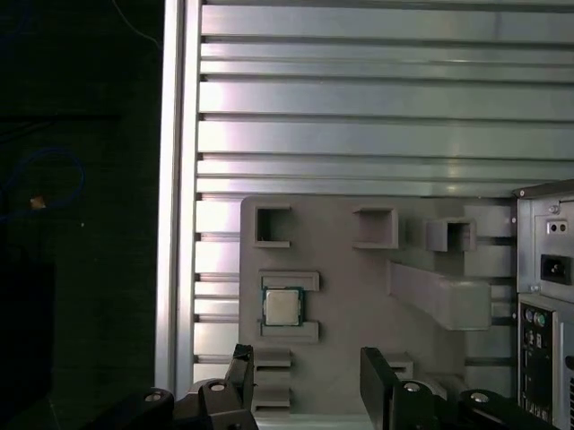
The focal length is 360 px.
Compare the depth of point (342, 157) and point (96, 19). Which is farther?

point (96, 19)

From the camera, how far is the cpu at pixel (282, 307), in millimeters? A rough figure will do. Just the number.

328

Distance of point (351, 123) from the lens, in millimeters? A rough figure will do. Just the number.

356

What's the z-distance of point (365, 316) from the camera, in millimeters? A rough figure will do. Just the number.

342

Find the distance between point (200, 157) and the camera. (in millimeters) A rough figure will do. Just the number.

357

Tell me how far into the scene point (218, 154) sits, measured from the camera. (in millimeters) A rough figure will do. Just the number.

356

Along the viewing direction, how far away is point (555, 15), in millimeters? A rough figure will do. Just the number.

361

